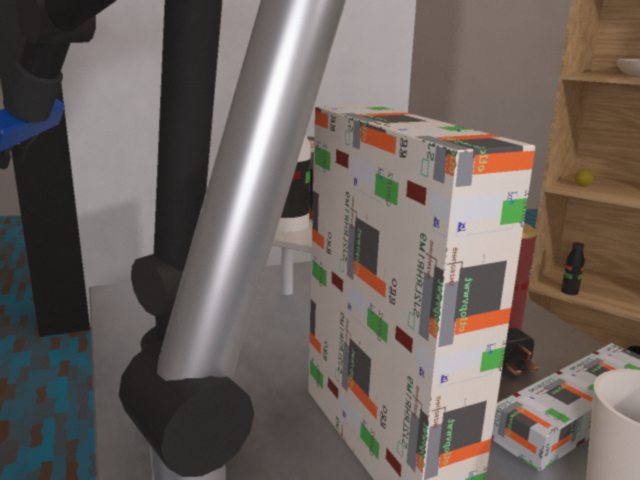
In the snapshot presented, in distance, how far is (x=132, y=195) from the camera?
37.21 inches

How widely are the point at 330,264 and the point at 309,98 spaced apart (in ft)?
0.713

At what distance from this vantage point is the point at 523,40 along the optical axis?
126.16 inches

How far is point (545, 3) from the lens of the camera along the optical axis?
10.343 feet

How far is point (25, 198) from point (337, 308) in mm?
1622

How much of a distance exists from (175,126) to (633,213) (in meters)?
1.623

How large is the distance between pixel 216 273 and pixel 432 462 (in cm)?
20.9

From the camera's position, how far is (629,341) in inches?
72.50

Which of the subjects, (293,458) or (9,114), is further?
(9,114)

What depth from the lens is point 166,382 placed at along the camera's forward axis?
307mm

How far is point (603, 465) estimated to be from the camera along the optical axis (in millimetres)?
393

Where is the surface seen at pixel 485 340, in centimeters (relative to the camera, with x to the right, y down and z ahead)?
(10.6, 6.5, 38.2)

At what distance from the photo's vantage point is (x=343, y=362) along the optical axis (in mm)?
494

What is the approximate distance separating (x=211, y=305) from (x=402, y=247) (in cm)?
14.2

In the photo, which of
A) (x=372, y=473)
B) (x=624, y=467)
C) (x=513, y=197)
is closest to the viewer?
(x=513, y=197)

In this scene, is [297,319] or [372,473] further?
[297,319]

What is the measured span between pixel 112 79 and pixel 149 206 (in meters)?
0.203

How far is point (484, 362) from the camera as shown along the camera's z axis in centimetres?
38.8

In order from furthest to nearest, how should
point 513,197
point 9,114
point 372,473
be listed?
point 9,114, point 372,473, point 513,197

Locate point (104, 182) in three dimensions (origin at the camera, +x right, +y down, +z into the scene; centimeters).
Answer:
(-33.5, -8.9, 92.3)

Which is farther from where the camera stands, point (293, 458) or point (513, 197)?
point (293, 458)

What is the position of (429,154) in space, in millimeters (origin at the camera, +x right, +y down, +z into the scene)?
(64, -50, 348)

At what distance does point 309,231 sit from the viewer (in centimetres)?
62.8
